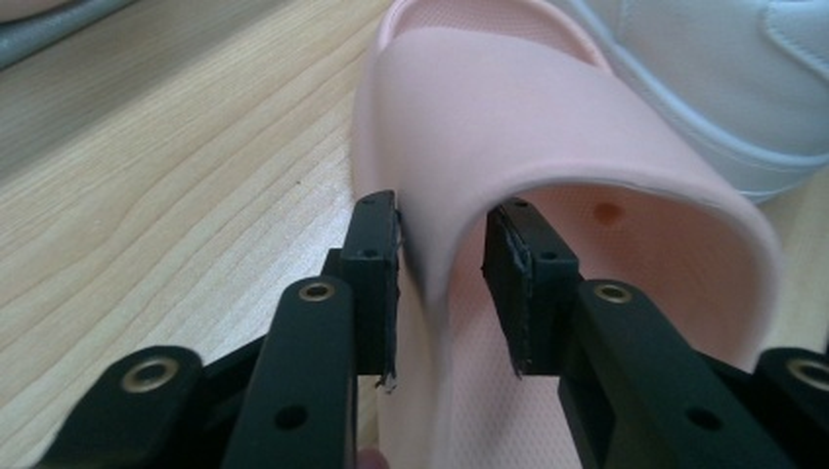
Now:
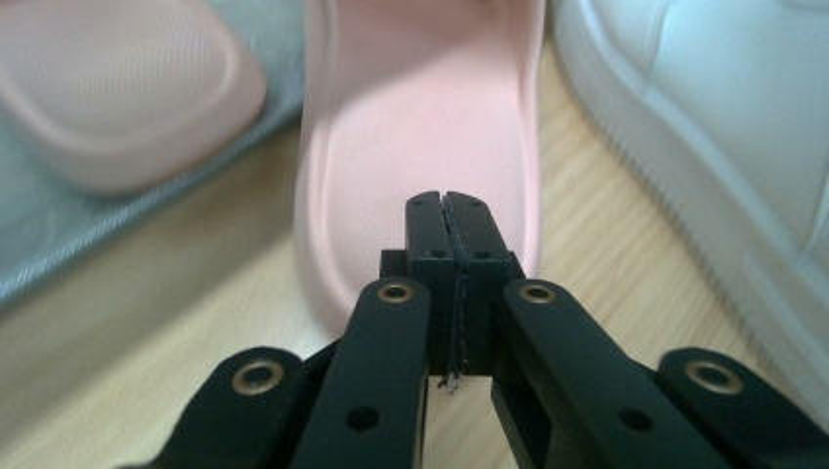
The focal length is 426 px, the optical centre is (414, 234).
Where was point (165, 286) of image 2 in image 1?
[45, 119]
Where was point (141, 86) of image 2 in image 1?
out of view
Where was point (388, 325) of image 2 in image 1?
on the gripper
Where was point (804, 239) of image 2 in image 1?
[621, 24]
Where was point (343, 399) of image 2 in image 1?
on the gripper
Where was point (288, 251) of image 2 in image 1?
[175, 85]
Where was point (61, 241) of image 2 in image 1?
out of view
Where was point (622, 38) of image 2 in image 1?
out of view
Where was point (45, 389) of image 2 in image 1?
out of view
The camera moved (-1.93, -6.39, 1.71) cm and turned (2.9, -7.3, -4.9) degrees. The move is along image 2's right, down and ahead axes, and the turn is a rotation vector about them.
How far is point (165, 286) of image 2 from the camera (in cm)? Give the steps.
Match in image 1: (45, 119)
Lens distortion: small
Corrected for the turn = (45, 119) rotated by (-2.9, 7.3, 4.9) degrees = (144, 126)
Disparity in y = 126 - 286 = -160 px
Pixels from centre = 126 - 234 = -108 px
Depth = (focal length · move down - pixels from centre · move ahead) / disparity = (426 · (-6.39) - (-108) · 1.71) / (-160) = (-2722.14 - (-184.68)) / (-160) = -2537.46 / (-160) = 15.9 cm
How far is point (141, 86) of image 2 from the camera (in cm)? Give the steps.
Match in image 1: out of view, so can't triangulate
Estimated depth ≈ 15.2 cm
